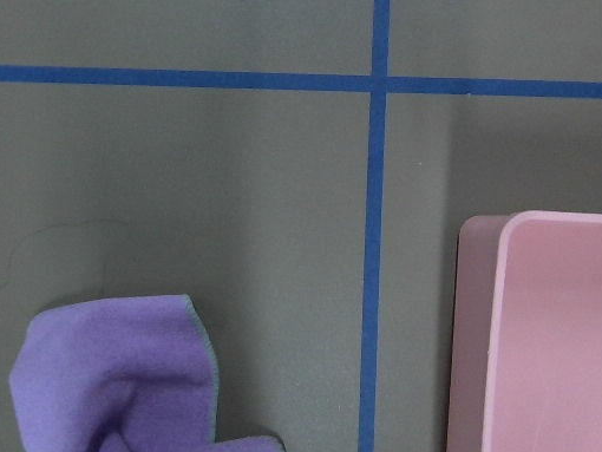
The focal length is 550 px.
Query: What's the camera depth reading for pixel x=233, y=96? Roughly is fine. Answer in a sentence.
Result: It's 34 cm away.
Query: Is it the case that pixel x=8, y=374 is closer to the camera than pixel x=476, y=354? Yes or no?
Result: no
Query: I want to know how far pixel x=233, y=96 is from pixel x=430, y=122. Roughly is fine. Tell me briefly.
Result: 12 cm or so.
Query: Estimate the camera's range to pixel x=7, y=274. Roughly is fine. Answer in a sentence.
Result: I'd say 35 cm.
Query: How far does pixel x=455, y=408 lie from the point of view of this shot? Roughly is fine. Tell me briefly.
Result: Somewhere near 32 cm.
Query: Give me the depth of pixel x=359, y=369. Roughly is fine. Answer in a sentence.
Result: Its depth is about 35 cm.
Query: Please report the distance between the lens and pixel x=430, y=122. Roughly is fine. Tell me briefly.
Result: Maybe 34 cm.
